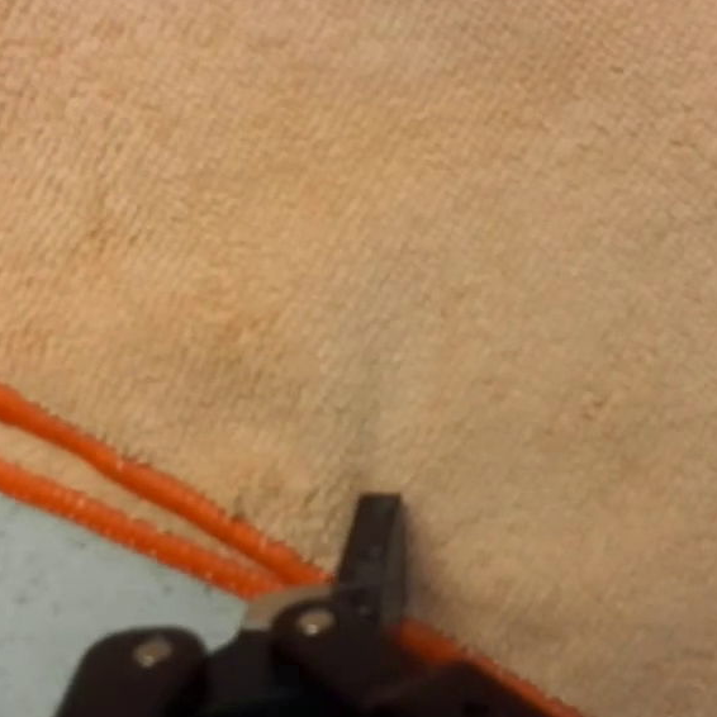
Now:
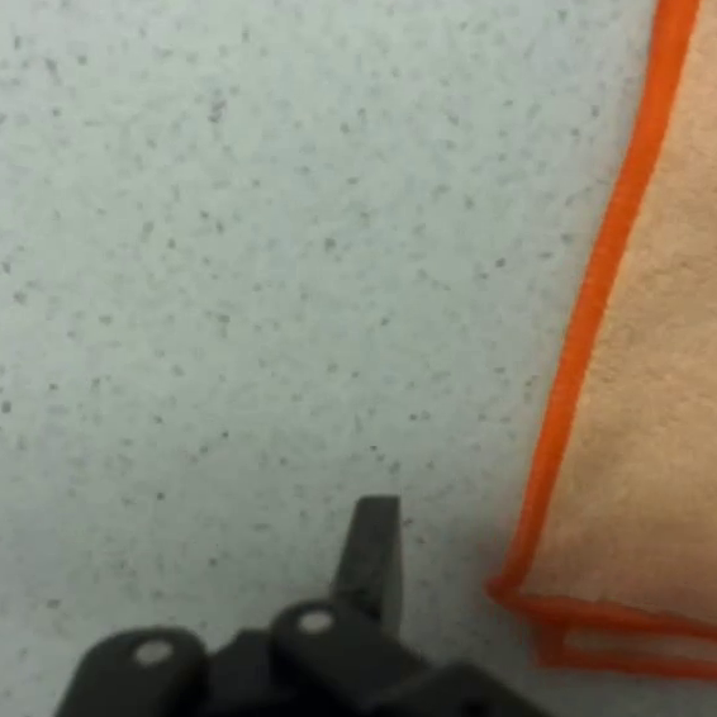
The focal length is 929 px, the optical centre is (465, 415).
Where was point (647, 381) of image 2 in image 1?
[32, 54]
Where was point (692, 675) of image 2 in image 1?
[22, 490]
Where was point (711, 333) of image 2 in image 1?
[126, 13]
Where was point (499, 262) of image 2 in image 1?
out of view
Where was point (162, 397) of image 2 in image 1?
out of view
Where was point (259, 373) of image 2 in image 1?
out of view
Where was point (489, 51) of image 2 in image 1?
out of view
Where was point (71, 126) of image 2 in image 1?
out of view
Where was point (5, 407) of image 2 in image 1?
out of view
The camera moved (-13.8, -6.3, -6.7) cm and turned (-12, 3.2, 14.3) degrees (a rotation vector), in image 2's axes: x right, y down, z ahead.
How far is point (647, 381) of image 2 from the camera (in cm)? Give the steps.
In image 1: (32, 54)
Lens distortion: small
Corrected for the turn = (32, 54) rotated by (12, -3.2, -14.3) degrees = (-194, -60)
Parallax in x = -194 - 647 = -841 px
Pixels from centre = -194 - 465 = -659 px
Depth = (focal length × move right - pixels from centre × move ahead) / parallax = (929 × (-13.8) - (-659) × (-6.7)) / (-841) = (-12820.2 - 4415.3) / (-841) = -17235.5 / (-841) = 20.5 cm
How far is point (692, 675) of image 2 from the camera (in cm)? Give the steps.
In image 1: (22, 490)
Lens distortion: small
Corrected for the turn = (22, 490) rotated by (12, -3.2, -14.3) degrees = (-31, 413)
Parallax in x = -31 - 692 = -723 px
Pixels from centre = -31 - 465 = -496 px
Depth = (focal length × move right - pixels from centre × move ahead) / parallax = (929 × (-13.8) - (-496) × (-6.7)) / (-723) = (-12820.2 - 3323.2) / (-723) = -16143.4 / (-723) = 22.3 cm
